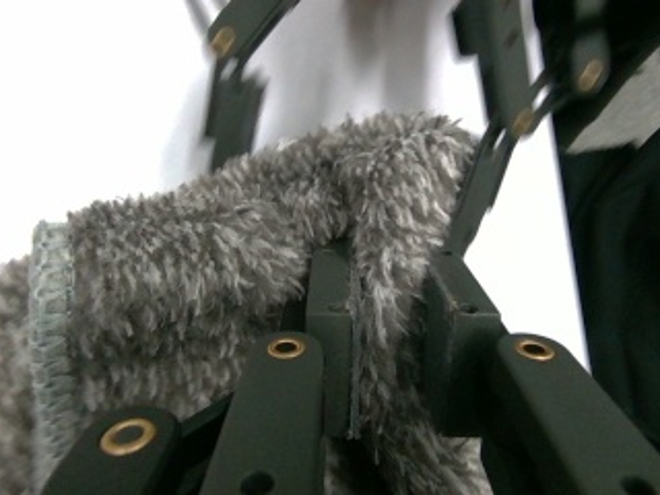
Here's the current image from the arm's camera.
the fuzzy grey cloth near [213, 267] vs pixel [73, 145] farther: pixel [73, 145]
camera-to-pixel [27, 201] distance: 15.0cm
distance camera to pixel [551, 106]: 13.3cm
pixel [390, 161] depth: 10.4cm
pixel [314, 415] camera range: 5.8cm
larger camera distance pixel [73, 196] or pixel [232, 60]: pixel [73, 196]
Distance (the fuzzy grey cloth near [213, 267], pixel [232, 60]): 6.6cm
